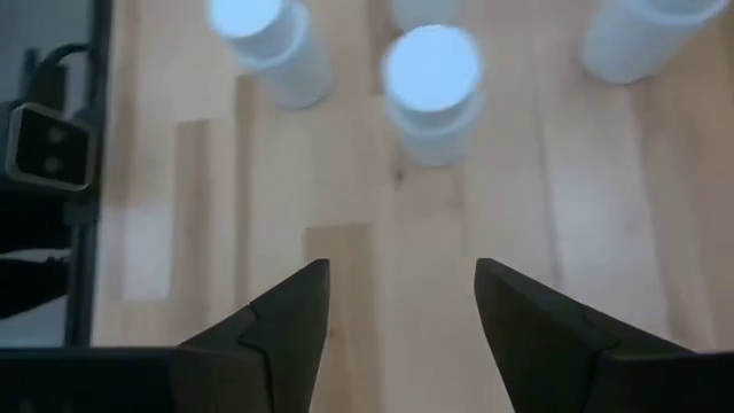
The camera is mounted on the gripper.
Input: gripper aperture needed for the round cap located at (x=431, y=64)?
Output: approximately 37 millimetres
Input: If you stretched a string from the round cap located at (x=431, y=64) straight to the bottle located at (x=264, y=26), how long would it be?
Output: approximately 74 millimetres
